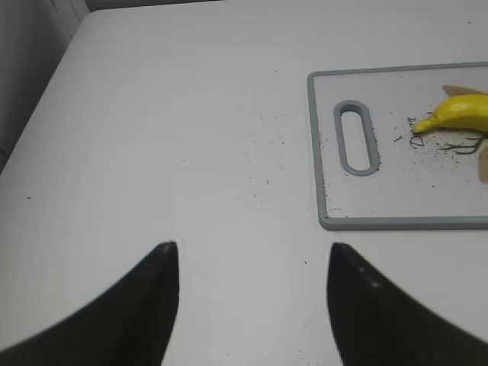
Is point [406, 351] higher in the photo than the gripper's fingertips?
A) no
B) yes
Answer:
A
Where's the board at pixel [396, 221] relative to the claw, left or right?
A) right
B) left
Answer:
A
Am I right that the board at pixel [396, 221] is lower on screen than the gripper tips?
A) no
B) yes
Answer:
A
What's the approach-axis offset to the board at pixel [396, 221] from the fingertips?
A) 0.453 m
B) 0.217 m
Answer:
B
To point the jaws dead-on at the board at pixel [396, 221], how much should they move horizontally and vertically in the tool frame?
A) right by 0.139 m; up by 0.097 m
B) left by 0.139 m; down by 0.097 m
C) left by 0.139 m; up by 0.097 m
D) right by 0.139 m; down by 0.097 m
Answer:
D
